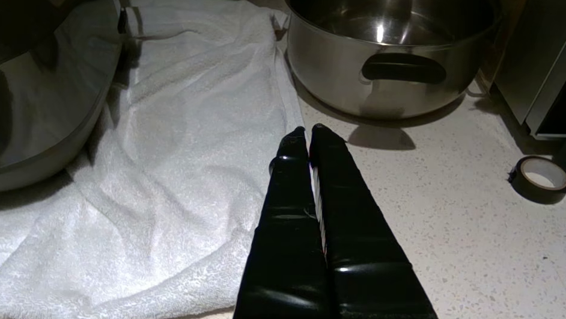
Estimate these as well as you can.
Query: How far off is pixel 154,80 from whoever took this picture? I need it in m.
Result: Close to 0.502 m.
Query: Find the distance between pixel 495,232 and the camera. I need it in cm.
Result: Pixel 495,232 sits about 34.9 cm away.
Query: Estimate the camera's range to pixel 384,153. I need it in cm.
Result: 41.5 cm from the camera.
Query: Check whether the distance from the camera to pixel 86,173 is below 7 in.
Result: nope
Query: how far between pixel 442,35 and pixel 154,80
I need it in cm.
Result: approx 38.5 cm
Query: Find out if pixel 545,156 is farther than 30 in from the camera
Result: nope
